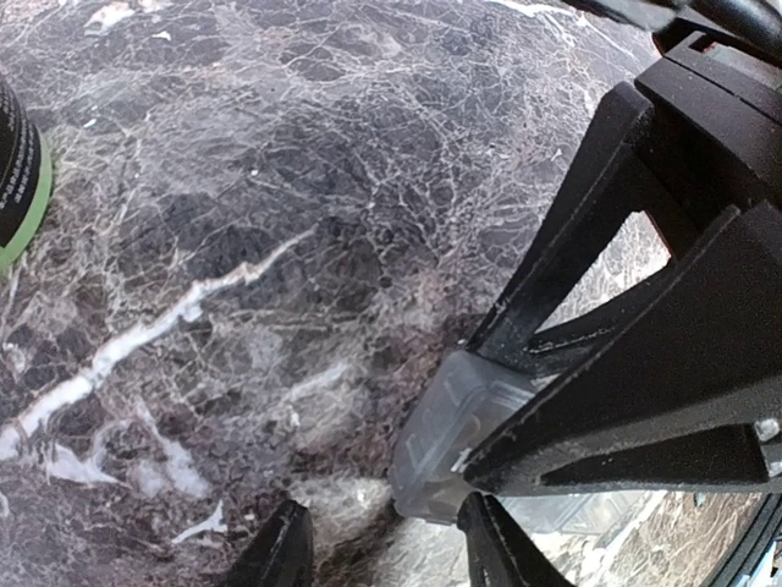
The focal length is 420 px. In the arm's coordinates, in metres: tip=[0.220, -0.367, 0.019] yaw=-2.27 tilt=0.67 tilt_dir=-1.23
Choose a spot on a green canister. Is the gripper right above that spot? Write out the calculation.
Green canister: pixel (26, 162)
Spot straight below the gripper: (374, 504)
Error right in the image ≈ -0.087 m
Error up in the image ≈ 0.081 m
Image right, in the arm's axes = (cos(yaw), sin(yaw)) = (cos(-2.27), sin(-2.27)) = (-0.644, -0.765)
Image up, in the arm's axes = (-sin(yaw), cos(yaw)) = (0.765, -0.644)
Move = error right × image right + error up × image up = -0.087 × (-0.644, -0.765) + 0.081 × (0.765, -0.644) = (0.118, 0.014) m
Target = tip + move = (0.220, -0.367) + (0.118, 0.014) = (0.338, -0.353) m
Distance to move = √(0.118² + 0.014²) = 0.119 m
Lined up (within 0.02 m)? 0.119 ≥ 0.02, so no
